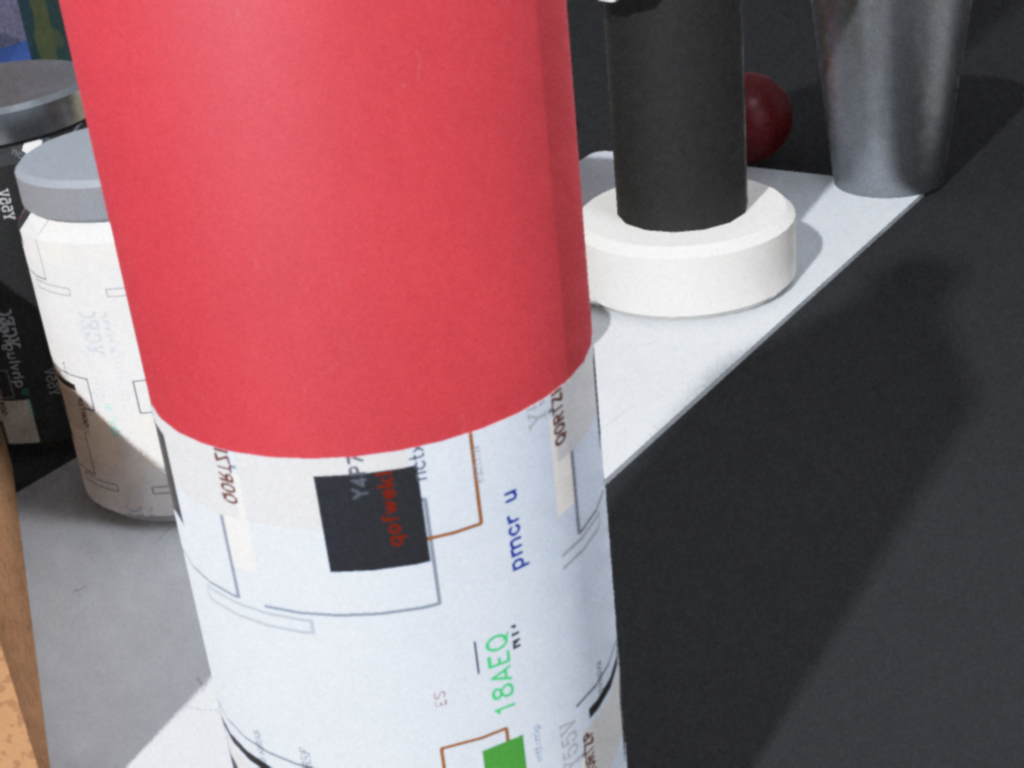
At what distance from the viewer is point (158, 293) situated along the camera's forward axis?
0.849 ft

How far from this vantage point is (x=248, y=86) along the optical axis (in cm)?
23.1

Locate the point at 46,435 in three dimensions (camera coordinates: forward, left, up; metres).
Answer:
(0.601, 0.186, -0.021)

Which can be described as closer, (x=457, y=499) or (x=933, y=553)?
(x=457, y=499)

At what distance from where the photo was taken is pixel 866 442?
55.7 cm

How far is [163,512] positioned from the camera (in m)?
0.540

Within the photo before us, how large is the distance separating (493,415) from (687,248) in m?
0.395

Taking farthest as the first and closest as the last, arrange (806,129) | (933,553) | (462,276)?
(806,129) → (933,553) → (462,276)

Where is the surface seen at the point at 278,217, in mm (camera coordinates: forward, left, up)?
(240, 37, 27)

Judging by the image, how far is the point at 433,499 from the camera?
26.5 cm

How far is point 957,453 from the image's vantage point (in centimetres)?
54.4

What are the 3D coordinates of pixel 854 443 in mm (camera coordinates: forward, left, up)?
(557, -127, -22)

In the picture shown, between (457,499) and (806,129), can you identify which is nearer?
(457,499)

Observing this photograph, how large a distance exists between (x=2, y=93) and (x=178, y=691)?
251 mm

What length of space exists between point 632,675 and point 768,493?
112mm

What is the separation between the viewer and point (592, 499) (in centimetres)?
29.6

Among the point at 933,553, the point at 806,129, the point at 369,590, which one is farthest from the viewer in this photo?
the point at 806,129

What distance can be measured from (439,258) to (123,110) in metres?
0.056

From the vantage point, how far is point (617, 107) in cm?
65.5

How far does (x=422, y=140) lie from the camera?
23.9 centimetres

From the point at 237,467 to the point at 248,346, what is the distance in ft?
0.084
